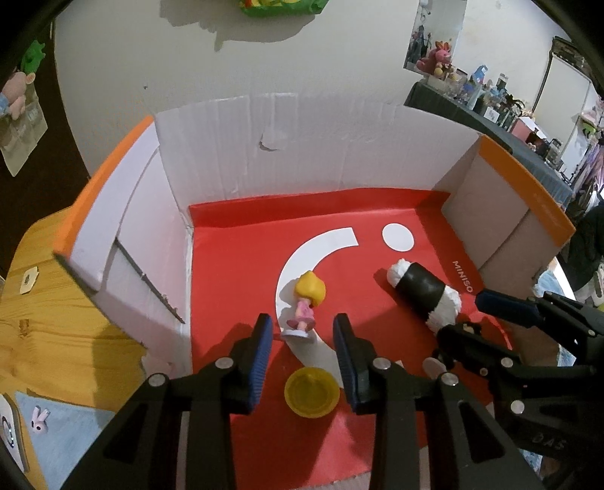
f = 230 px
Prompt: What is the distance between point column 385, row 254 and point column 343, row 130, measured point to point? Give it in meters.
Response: 0.11 meters

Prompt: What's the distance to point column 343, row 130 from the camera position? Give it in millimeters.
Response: 146 millimeters

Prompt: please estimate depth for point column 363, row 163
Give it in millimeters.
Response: 171 millimeters

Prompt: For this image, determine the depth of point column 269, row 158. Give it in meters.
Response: 0.15 meters

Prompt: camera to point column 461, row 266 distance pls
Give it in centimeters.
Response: 19 centimeters

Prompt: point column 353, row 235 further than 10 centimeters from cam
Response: yes

